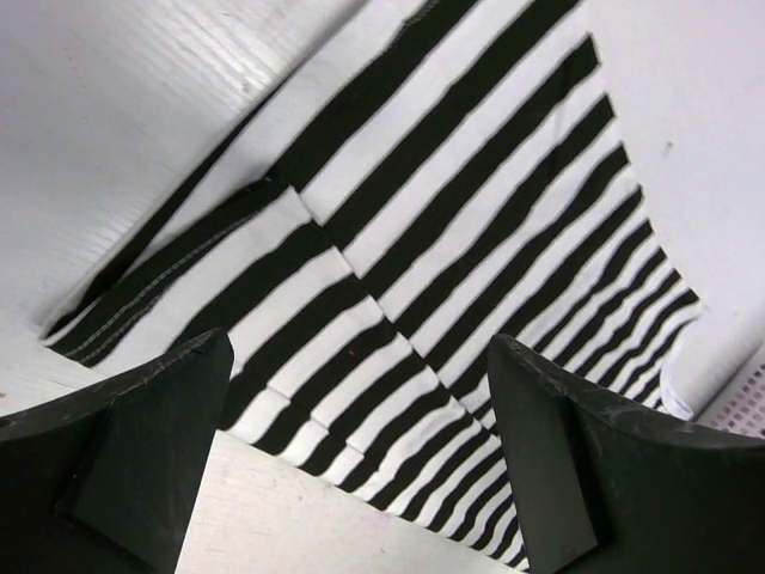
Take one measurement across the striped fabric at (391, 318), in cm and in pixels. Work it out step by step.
True size ≈ 29.2 cm
Edges: (278, 456), (599, 67)
Apparent size = √((599 − 278)² + (456 − 67)²) = 504 px
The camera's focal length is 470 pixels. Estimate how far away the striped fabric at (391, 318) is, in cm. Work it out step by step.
Distance = focal length × true size / apparent size = 470 × 29.2 / 504 = 27.2 cm
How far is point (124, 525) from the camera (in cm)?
9.0
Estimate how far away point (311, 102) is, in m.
0.201
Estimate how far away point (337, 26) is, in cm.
19.3
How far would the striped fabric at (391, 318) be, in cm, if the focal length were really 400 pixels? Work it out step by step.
Distance = focal length × true size / apparent size = 400 × 29.2 / 504 = 23.2 cm
